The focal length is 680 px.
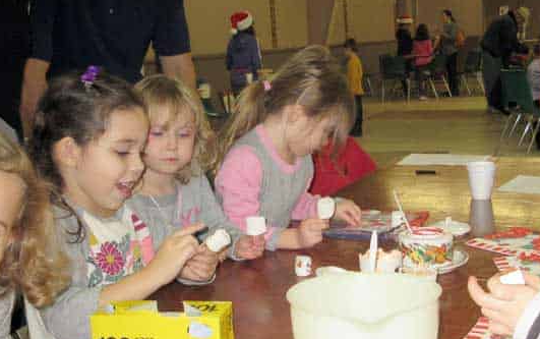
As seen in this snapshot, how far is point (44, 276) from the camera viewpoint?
1.15 meters

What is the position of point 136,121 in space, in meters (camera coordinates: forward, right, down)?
(1.53, -0.29, -0.11)

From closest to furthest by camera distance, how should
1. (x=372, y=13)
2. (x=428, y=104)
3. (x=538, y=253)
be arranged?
(x=538, y=253), (x=428, y=104), (x=372, y=13)

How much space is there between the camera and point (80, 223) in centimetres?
140

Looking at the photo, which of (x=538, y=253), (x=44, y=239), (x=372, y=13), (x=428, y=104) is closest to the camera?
(x=44, y=239)

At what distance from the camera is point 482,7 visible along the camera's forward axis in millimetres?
15500

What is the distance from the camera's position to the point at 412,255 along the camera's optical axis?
1280 mm

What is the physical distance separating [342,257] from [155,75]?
2.59 ft

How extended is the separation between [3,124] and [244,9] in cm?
879

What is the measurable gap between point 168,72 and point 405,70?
10268mm

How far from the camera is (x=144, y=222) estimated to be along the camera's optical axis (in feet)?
5.43

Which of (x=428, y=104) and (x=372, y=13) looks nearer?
(x=428, y=104)

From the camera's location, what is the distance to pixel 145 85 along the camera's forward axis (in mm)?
1797

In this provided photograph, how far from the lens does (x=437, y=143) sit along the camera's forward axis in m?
7.21

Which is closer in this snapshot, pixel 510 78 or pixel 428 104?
pixel 510 78

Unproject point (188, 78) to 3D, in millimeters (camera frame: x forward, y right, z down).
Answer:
(2360, -277, -312)

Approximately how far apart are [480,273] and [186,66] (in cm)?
142

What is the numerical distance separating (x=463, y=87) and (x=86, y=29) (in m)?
12.7

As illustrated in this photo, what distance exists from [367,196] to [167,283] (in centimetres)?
97

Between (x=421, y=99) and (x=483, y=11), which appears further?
(x=483, y=11)

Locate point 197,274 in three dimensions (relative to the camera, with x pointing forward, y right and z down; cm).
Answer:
(132, -14, 20)

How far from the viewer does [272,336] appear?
1.04m

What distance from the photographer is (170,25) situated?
234cm
